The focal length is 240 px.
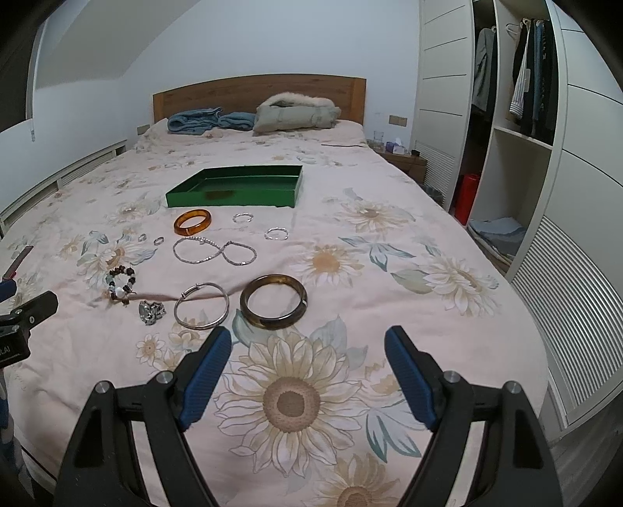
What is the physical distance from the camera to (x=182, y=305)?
0.260m

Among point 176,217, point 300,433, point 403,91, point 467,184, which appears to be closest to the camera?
point 300,433

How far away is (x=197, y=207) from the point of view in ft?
1.535

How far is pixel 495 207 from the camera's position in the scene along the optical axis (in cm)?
115.1

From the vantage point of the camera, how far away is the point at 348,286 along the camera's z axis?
0.287 metres

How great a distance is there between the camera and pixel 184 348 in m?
0.211

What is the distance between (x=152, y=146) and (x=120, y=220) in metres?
1.324

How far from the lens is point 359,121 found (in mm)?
1674

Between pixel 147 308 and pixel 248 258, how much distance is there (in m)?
0.158

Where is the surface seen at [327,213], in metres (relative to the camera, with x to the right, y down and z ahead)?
(0.035, -0.091, 0.444)

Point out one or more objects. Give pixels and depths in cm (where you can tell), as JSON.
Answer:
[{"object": "amber bangle", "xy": [192, 221]}, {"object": "watch", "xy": [150, 311], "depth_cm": 24.3}, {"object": "dark brown bangle", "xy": [274, 301]}, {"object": "open wardrobe", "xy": [518, 137]}, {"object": "silver bangle", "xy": [201, 305]}, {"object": "silver chain", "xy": [213, 251]}]

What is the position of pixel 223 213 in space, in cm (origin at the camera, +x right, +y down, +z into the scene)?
(-16.7, -9.5, 44.4)

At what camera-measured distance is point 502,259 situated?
90.5cm

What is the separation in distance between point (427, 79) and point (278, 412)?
220.0cm

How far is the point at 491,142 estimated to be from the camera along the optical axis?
93.0cm

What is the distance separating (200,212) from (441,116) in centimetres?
173.3

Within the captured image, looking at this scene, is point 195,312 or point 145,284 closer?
point 195,312

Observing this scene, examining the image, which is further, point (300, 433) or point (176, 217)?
point (176, 217)
